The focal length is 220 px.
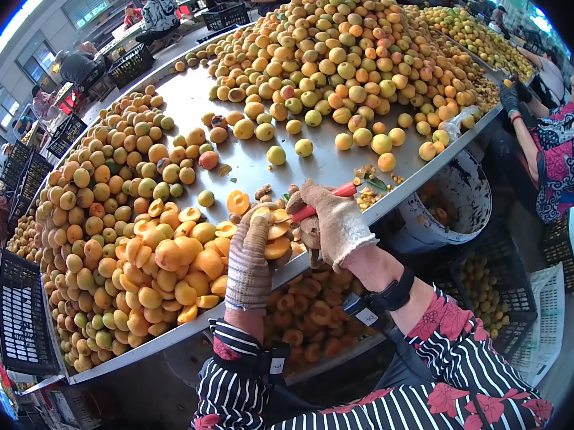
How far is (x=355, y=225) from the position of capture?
253 millimetres

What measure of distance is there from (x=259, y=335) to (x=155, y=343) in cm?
23.8

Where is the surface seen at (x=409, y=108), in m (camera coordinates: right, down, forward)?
(0.361, -0.315, 0.518)

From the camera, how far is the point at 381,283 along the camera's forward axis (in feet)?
0.83

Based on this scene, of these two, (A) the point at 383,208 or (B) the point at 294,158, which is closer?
(A) the point at 383,208

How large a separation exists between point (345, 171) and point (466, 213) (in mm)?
518

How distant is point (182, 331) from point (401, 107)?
2.535 feet

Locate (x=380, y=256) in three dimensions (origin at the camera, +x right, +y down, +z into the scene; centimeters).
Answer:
(11.6, 5.1, 25.2)

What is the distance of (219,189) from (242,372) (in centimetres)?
40.1

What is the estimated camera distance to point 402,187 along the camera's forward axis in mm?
382

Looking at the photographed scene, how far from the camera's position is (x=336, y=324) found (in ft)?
1.60

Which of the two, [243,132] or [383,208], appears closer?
[383,208]

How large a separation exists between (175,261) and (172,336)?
15.3cm

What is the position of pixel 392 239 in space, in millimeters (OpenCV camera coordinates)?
(376, 84, 720)

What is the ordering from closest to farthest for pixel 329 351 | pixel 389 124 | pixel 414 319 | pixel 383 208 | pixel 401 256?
pixel 414 319 < pixel 383 208 < pixel 329 351 < pixel 389 124 < pixel 401 256

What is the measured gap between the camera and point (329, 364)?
17.99 inches

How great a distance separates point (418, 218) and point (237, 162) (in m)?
0.48

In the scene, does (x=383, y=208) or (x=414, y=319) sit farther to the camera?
(x=383, y=208)

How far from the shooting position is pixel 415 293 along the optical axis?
238 millimetres

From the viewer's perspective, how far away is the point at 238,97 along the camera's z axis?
56.7 centimetres

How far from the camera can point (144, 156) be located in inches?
22.24

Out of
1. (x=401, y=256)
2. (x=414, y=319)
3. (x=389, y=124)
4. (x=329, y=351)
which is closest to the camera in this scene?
(x=414, y=319)

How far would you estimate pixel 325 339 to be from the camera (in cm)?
48.6
